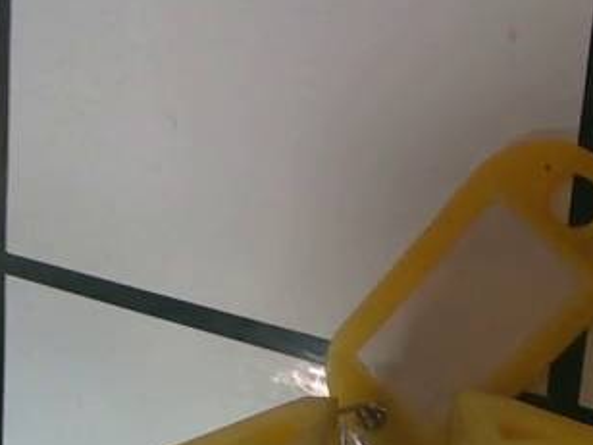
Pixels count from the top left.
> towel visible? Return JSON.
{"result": false}
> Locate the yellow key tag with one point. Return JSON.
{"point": [493, 289]}
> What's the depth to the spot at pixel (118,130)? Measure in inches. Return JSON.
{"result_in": 4.8}
